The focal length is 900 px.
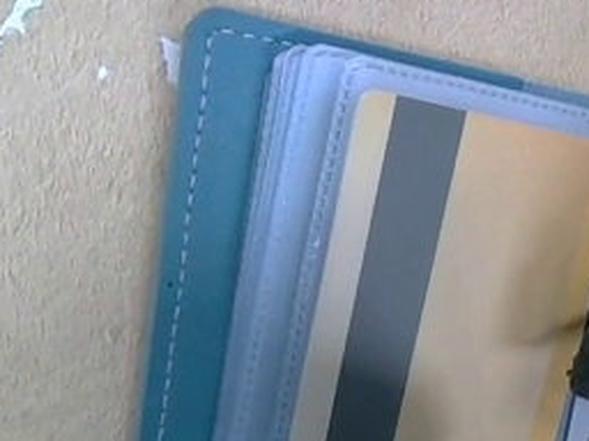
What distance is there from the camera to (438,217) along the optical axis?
14.5 centimetres

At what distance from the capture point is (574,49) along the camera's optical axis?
0.541ft

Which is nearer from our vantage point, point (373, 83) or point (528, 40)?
point (373, 83)

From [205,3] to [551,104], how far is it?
5.8 cm

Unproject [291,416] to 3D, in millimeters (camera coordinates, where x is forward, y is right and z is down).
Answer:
(149, -1, 33)

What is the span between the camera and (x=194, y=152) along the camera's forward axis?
14.3 cm

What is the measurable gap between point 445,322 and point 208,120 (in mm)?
51

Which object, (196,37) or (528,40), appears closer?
(196,37)

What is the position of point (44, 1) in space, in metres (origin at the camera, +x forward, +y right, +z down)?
(0.138, -0.034, -0.030)

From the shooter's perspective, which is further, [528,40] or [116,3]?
[528,40]

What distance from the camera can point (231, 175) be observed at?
0.473 ft

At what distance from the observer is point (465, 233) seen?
0.484 ft

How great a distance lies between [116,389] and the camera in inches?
5.85

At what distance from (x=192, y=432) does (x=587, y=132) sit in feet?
0.280

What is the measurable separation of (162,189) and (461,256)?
0.049m

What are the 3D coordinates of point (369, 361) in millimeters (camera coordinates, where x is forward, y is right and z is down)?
(148, 12, 24)

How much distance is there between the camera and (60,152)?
0.141m

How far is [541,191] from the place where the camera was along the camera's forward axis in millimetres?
151

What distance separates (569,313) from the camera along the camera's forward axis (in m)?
0.159

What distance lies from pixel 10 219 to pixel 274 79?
1.71 inches
